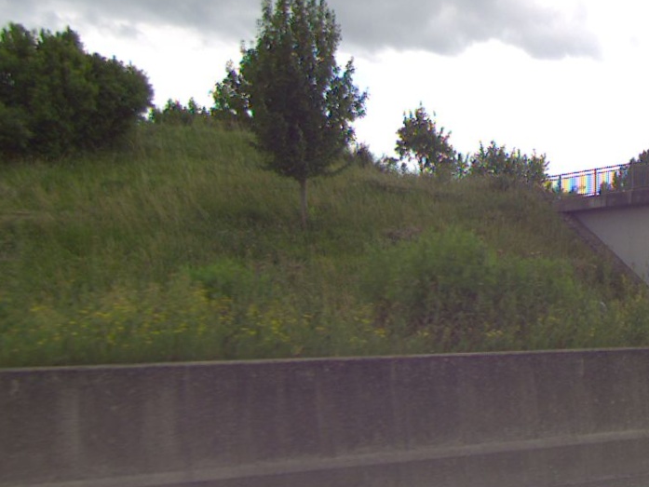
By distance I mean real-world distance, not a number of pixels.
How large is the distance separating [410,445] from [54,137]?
36.7m

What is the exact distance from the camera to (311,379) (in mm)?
5937

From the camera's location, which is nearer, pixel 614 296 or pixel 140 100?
pixel 614 296

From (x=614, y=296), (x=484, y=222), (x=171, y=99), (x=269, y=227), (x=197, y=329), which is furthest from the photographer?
(x=171, y=99)

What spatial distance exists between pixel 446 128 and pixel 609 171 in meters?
38.7

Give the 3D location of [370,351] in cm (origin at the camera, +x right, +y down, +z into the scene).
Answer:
(33, 71, 633)

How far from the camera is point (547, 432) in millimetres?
6387

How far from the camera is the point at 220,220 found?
36.8 m

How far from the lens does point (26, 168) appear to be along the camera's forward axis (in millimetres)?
37596

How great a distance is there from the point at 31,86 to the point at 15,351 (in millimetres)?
35493

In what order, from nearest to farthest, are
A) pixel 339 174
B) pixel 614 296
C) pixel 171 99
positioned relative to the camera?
pixel 614 296 < pixel 339 174 < pixel 171 99

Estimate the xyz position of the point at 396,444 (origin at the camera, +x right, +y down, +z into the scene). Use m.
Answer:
(0.48, 1.27, 6.04)

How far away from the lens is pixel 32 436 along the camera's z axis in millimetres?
5373

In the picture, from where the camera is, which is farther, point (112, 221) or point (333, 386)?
point (112, 221)

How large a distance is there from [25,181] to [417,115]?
46188 mm

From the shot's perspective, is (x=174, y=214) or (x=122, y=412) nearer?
(x=122, y=412)

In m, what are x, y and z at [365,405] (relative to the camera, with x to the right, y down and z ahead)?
(0.28, 1.02, 6.03)

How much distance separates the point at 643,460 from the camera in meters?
6.64

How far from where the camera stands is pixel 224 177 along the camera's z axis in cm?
4016

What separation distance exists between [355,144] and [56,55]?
1357 centimetres

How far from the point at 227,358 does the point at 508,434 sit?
6.66ft

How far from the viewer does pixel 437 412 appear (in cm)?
614

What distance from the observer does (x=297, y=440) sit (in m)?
5.82
